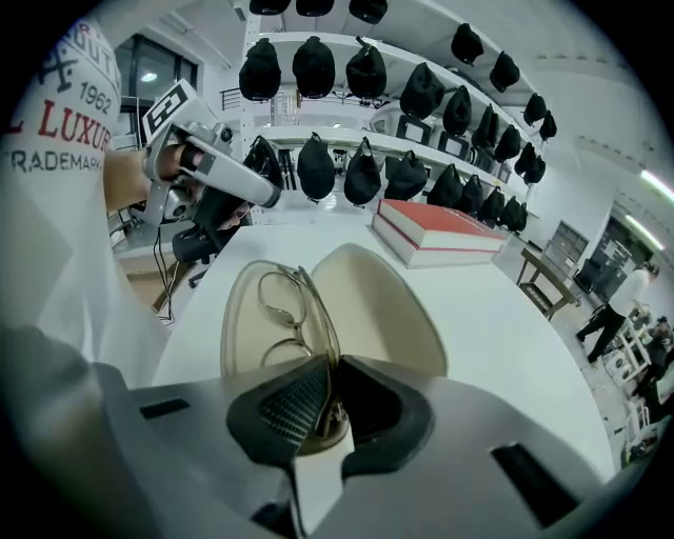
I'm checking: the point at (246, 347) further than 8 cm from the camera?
yes

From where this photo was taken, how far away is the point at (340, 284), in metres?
0.176 m

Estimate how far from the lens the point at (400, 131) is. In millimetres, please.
604 mm

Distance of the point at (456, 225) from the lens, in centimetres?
23.7 cm

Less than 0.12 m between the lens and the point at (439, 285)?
no

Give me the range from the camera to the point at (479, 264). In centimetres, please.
28.1 cm

